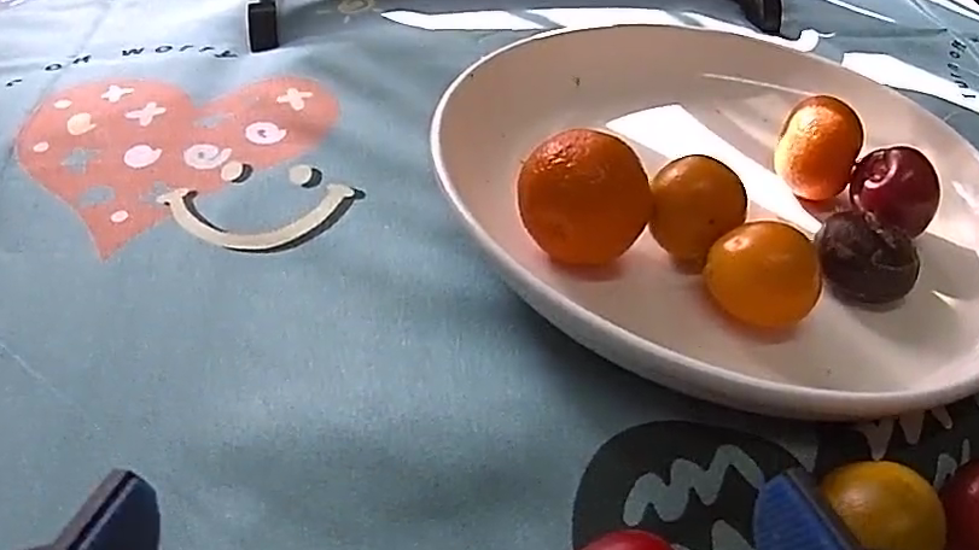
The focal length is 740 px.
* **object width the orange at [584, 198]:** 1.8 inches
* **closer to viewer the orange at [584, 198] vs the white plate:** The orange
